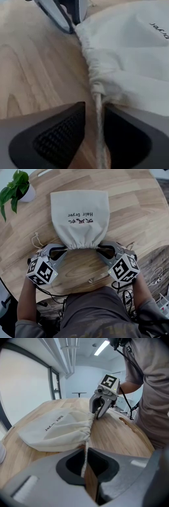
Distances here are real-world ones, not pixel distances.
Q1. From the point at (136,8), how far is the point at (131,52)? Round it.
A1. In the real scene, the point at (136,8) and the point at (131,52) are separated by 5 inches, point to point.

Q2. In terms of distance to the camera, which is greater: the point at (25,23) or the point at (77,48)?
A2. Of the point at (25,23) and the point at (77,48), the camera is farther from the point at (25,23).

Q3. Camera-to-point at (136,8) range? Round it.
A3. The camera sees the point at (136,8) at a depth of 8 inches.

Q4. So how far is the point at (25,23) from the point at (27,70)? Round it.
A4. Going straight from the point at (25,23) to the point at (27,70) covers 7 inches.

Q5. Tell me if the point at (114,112) is farther away than the point at (131,52). Answer yes or no.
A5. No

